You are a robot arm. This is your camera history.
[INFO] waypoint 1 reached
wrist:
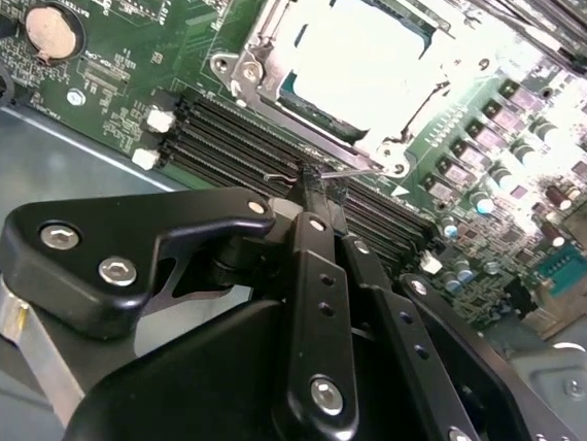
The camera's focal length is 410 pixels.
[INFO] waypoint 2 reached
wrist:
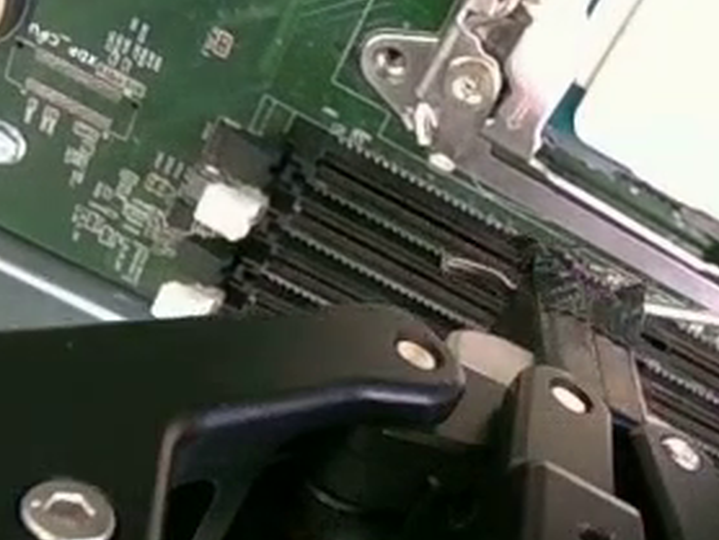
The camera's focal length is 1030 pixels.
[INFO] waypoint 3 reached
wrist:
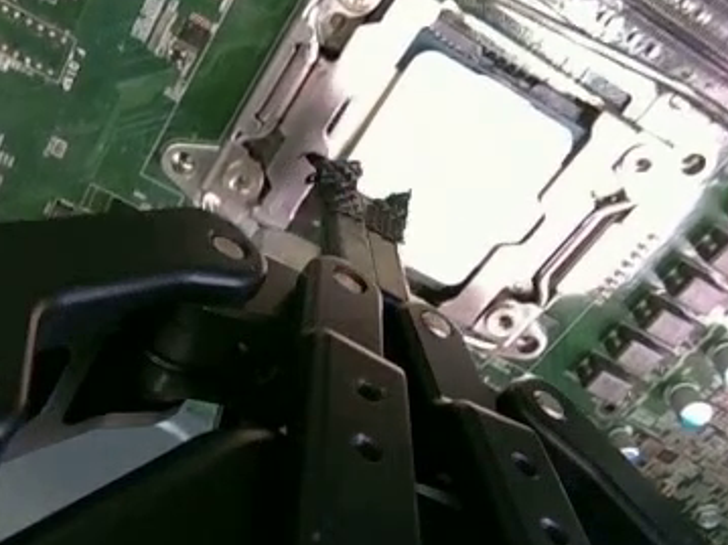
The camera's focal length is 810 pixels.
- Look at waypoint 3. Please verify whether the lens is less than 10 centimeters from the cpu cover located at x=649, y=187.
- nope
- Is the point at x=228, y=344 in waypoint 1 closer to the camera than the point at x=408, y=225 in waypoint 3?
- yep
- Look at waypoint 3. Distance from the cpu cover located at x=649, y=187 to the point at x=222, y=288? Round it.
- approx. 11 centimeters
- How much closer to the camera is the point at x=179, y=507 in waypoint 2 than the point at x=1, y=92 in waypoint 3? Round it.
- 7 centimeters
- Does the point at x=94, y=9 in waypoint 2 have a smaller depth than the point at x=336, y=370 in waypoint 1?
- nope
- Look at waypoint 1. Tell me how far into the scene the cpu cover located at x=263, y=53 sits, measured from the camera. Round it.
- approx. 17 centimeters
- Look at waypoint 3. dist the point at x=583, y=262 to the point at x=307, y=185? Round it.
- approx. 7 centimeters
